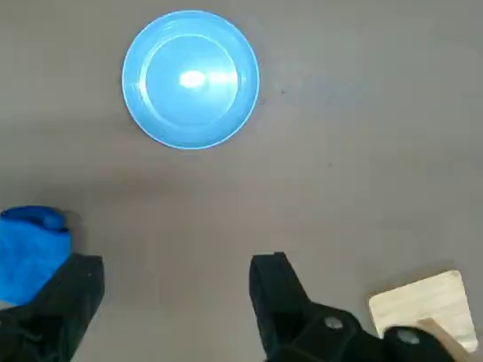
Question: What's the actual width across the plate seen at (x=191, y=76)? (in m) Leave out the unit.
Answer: 0.198

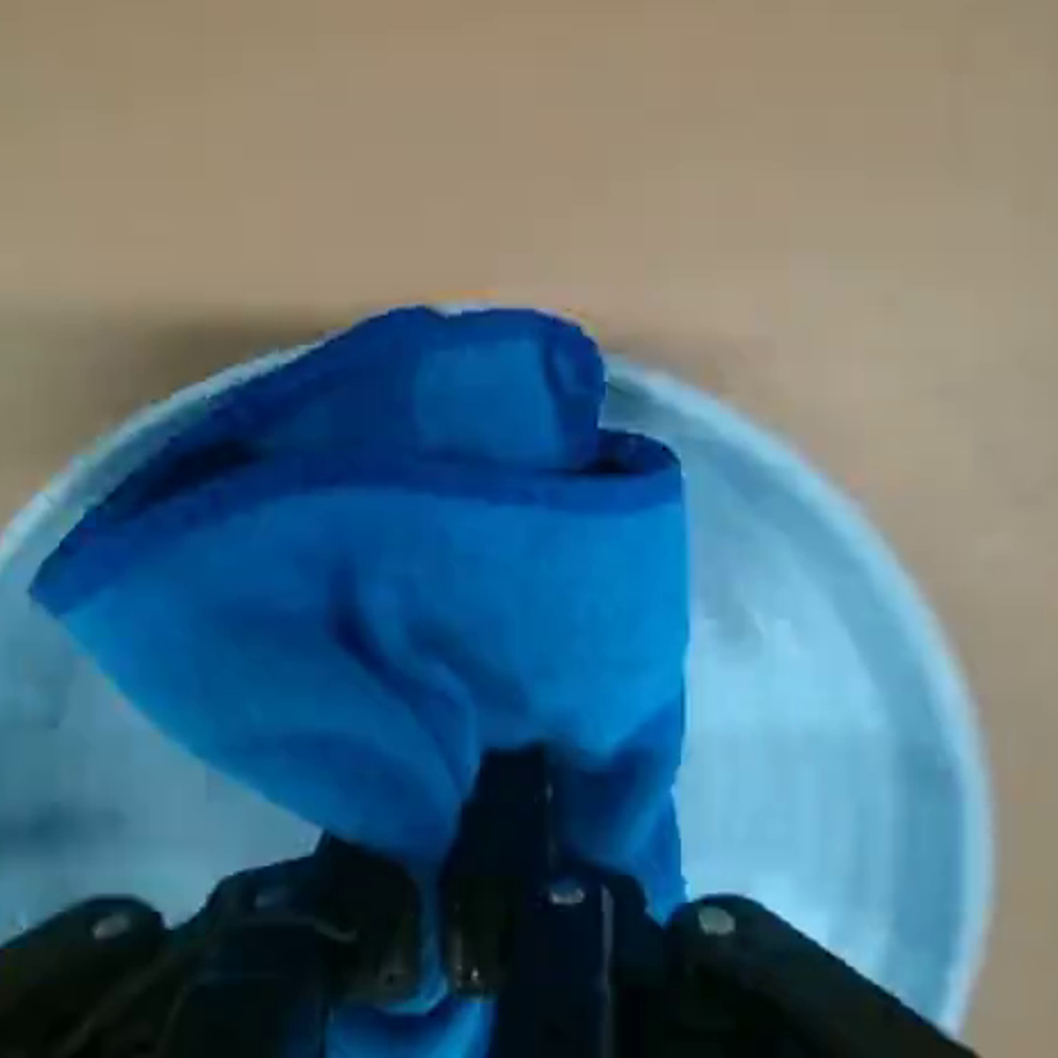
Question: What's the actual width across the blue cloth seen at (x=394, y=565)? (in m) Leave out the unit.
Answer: 0.104

